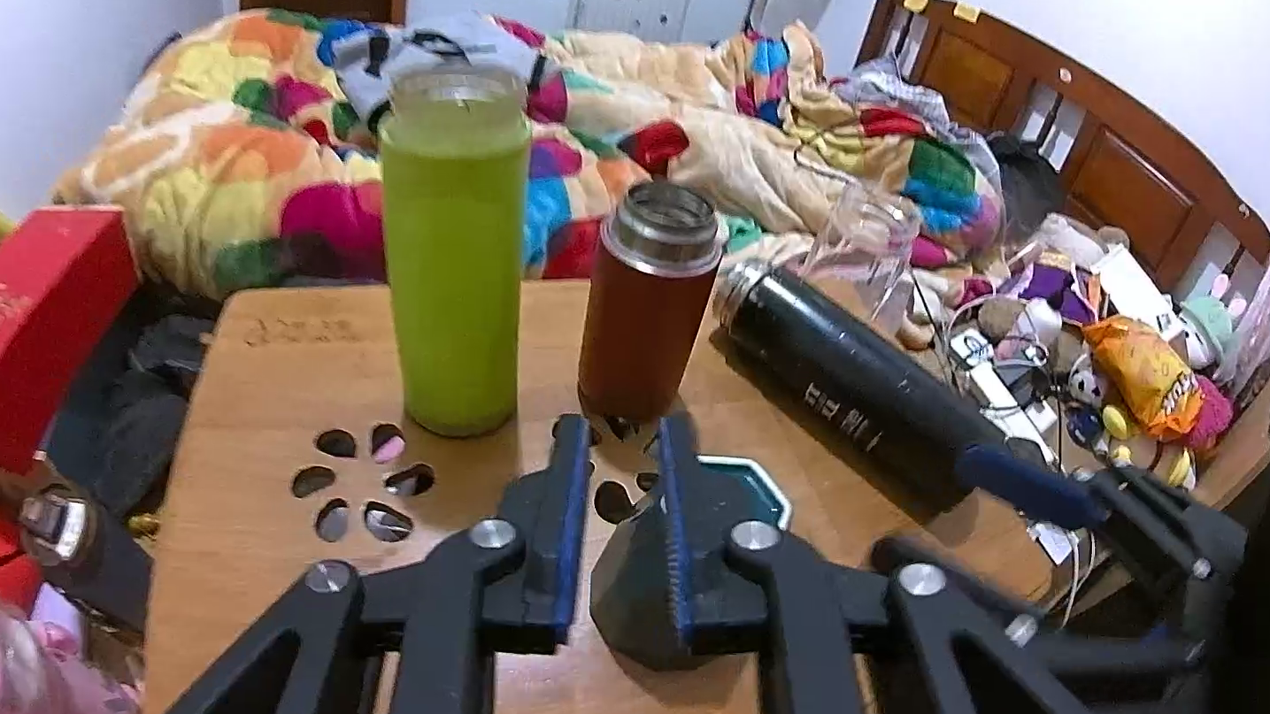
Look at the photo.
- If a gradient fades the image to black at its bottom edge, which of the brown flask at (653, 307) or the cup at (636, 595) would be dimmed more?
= the cup
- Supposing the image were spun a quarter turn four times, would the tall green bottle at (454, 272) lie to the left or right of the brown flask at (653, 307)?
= left
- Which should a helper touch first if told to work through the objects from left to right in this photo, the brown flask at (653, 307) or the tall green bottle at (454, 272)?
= the tall green bottle
